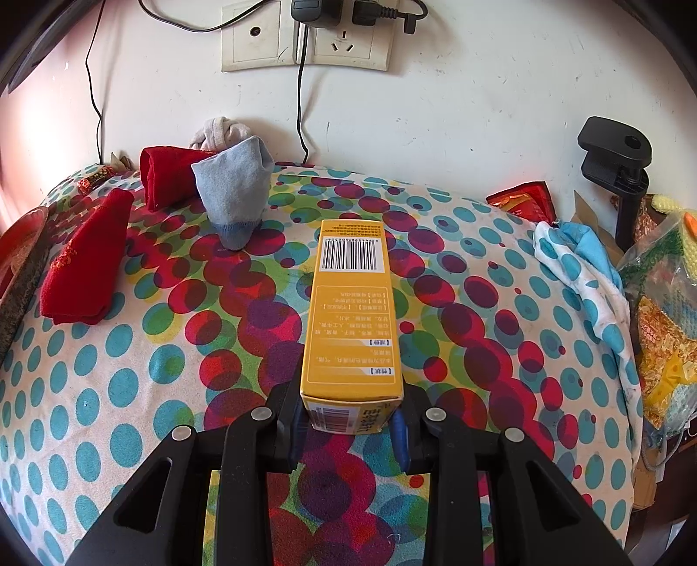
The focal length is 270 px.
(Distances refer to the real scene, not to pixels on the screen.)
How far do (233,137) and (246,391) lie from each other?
0.243 metres

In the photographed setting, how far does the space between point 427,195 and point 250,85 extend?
0.723 ft

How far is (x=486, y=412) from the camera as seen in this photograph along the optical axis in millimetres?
118

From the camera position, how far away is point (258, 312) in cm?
14.8

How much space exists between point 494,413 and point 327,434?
8.8 cm

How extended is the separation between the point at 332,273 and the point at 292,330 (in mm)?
55

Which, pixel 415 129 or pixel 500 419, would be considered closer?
pixel 500 419

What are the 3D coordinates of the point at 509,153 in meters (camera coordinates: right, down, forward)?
(0.168, -0.147, 0.211)

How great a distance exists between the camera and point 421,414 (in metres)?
0.080

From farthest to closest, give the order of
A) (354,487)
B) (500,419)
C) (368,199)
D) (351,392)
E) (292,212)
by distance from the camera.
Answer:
1. (368,199)
2. (292,212)
3. (500,419)
4. (354,487)
5. (351,392)

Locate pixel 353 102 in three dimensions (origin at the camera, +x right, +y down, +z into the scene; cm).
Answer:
(0.6, -18.7, 20.9)

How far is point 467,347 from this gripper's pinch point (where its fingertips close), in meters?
0.070

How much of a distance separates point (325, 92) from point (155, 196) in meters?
0.185

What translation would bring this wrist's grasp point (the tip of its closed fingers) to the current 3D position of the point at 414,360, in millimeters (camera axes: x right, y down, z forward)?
(34, -2, 7)

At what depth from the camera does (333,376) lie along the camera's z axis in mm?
77

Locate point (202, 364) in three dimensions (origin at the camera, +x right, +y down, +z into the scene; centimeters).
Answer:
(-7.7, 3.6, 12.4)

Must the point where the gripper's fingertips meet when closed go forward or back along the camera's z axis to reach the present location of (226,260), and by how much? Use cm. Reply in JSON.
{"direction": "forward", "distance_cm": 4.2}

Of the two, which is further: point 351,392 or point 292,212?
point 292,212

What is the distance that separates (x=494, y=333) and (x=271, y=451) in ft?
0.471

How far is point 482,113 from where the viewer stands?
7.46 inches

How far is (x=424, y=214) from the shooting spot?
0.225m

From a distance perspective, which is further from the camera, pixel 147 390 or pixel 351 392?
pixel 147 390

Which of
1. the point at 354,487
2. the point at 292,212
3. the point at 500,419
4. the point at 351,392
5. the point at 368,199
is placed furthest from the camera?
the point at 368,199

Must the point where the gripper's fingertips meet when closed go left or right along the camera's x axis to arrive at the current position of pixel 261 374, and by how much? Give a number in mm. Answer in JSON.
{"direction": "left", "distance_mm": 44}

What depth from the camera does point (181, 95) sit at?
0.203m

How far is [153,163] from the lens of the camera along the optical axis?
16.7cm

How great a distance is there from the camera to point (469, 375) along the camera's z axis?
132mm
